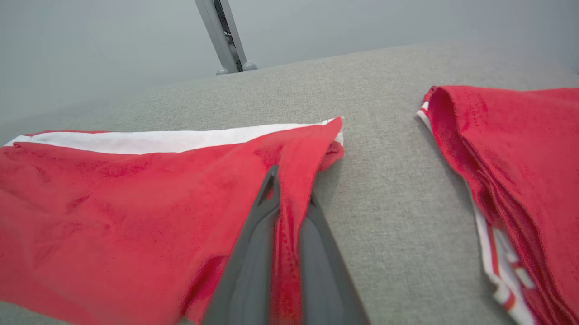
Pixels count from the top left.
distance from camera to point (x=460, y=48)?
It's about 26.4 cm away.
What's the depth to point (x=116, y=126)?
About 26.0 cm from the camera.
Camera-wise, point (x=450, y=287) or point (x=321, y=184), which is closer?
Point (x=450, y=287) is nearer.
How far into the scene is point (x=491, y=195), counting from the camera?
12.0 cm.
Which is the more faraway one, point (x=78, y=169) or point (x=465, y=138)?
Farther: point (x=78, y=169)
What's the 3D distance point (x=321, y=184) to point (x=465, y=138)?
The distance is about 9.4 cm.
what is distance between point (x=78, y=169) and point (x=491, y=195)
Looks like 29.8 cm.
